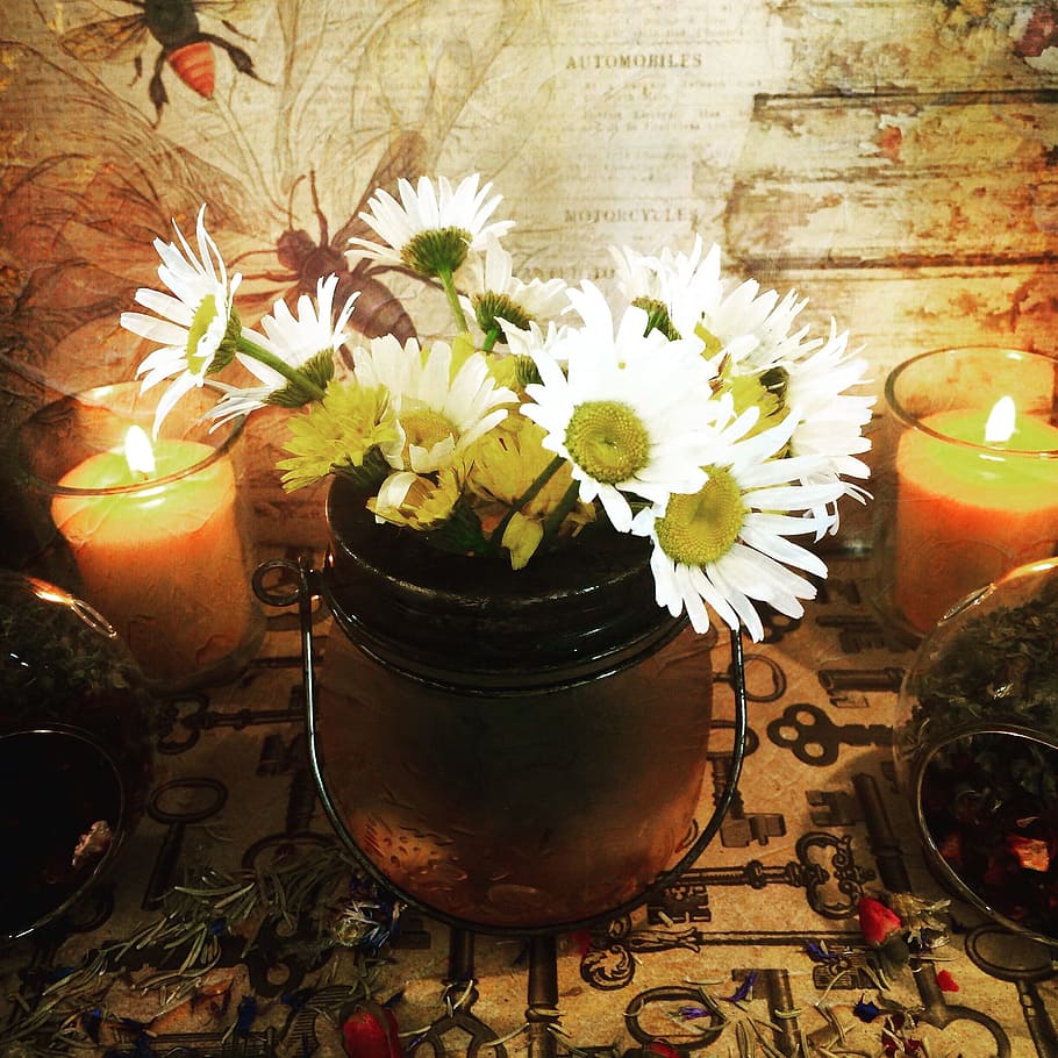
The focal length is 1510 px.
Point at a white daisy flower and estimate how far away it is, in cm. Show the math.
Location: (621, 408)
Edges: (577, 292), (658, 501)
Apparent size = sqrt((658 - 577)^2 + (501 - 292)^2) = 224 px
True size: about 4.2 cm
Depth = focal length * true size / apparent size = 1510 * 4.2 / 224 = 28.3 cm
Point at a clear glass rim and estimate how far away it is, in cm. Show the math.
Location: (145, 486)
Edges: (22, 467), (238, 437)
Apparent size = sqrt((238 - 22)^2 + (467 - 437)^2) = 218 px
True size: about 6.0 cm
Depth = focal length * true size / apparent size = 1510 * 6.0 / 218 = 41.6 cm
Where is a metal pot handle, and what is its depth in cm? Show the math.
Location: (313, 590)
Edges: (254, 590), (724, 813)
Apparent size = sqrt((724 - 254)^2 + (813 - 590)^2) = 520 px
True size: about 12.2 cm
Depth = focal length * true size / apparent size = 1510 * 12.2 / 520 = 35.4 cm
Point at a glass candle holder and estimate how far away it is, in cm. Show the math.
Location: (148, 529)
Edges: (78, 394), (224, 680)
Apparent size = sqrt((224 - 78)^2 + (680 - 394)^2) = 321 px
True size: about 9.1 cm
Depth = focal length * true size / apparent size = 1510 * 9.1 / 321 = 42.8 cm
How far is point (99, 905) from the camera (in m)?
0.377
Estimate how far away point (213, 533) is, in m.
0.421
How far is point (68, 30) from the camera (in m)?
0.401
